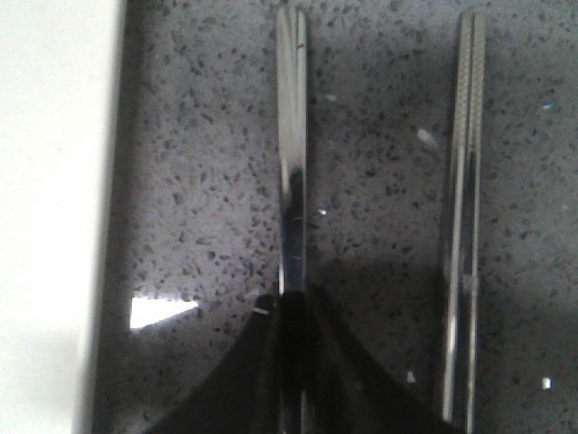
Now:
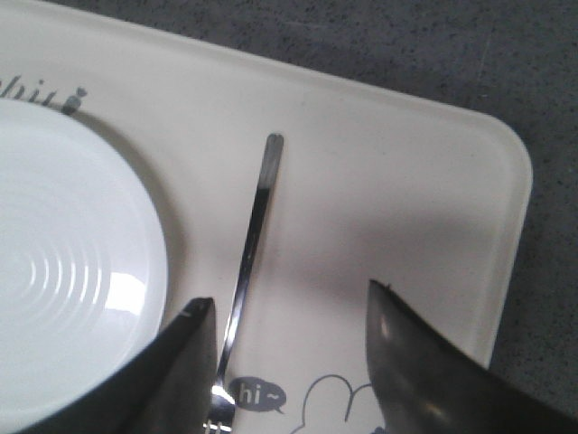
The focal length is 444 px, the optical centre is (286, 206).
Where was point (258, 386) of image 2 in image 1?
out of view
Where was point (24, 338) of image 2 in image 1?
out of view
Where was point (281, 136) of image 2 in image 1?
out of view
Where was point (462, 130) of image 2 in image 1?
out of view
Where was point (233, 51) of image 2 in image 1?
out of view
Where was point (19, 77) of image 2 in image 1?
out of view
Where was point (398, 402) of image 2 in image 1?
on the gripper
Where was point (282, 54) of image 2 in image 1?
out of view
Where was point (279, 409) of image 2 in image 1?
out of view
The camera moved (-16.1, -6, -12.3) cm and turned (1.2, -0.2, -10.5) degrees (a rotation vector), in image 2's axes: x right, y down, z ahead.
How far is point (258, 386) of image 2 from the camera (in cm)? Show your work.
In image 1: out of view, so can't triangulate
Depth by eye ~ 24.4 cm
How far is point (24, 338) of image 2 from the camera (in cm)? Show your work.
In image 1: out of view, so can't triangulate
Depth by eye ~ 23.8 cm
